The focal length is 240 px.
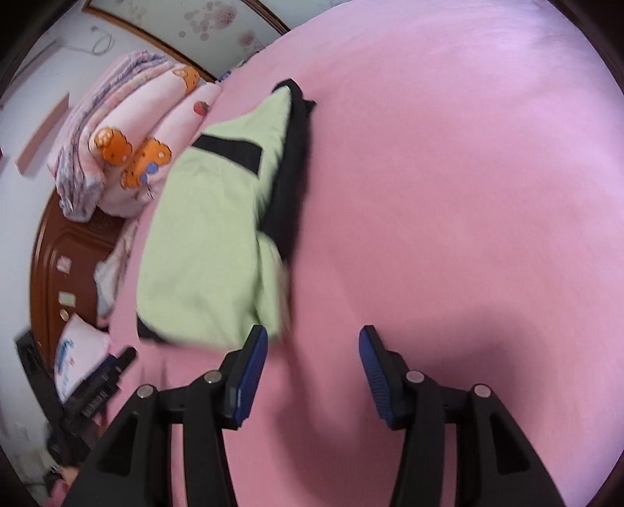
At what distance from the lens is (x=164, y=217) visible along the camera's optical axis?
0.236m

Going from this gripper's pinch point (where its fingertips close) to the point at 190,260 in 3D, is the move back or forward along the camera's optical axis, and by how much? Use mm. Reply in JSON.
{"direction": "forward", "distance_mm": 39}

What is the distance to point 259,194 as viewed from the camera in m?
0.142

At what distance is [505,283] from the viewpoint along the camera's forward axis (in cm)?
7.3

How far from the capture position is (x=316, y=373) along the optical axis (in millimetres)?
110

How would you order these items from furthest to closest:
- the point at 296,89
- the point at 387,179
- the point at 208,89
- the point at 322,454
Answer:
the point at 208,89 > the point at 296,89 > the point at 387,179 > the point at 322,454

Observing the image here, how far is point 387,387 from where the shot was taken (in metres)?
0.064

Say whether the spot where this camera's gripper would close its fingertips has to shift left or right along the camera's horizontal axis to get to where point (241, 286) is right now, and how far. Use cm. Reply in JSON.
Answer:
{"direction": "left", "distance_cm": 3.9}

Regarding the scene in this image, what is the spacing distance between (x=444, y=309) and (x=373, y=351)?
35 millimetres

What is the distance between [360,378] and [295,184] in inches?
4.81

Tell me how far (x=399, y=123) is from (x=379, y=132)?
16 mm

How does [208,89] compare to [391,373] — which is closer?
[391,373]

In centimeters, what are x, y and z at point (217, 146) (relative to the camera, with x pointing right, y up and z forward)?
(-10.4, 13.1, 21.9)

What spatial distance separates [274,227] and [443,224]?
3.53 inches

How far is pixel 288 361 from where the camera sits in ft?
0.401

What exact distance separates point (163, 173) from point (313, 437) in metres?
0.740

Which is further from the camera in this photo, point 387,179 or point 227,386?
point 387,179

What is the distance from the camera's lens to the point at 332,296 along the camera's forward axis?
120mm

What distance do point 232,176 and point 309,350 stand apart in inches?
5.67

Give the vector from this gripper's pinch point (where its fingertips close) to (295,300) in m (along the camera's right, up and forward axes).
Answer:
(-0.011, 0.018, 0.004)

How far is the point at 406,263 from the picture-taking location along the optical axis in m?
0.103

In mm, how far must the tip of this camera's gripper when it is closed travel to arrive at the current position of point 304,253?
47

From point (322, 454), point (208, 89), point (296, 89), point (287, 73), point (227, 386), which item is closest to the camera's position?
point (227, 386)

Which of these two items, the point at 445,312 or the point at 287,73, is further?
the point at 287,73

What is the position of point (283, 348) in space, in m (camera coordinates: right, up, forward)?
(-0.017, -0.044, 0.127)

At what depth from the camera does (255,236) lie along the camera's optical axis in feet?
0.429

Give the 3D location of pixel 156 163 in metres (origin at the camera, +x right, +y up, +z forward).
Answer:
(-0.469, 0.313, 0.549)
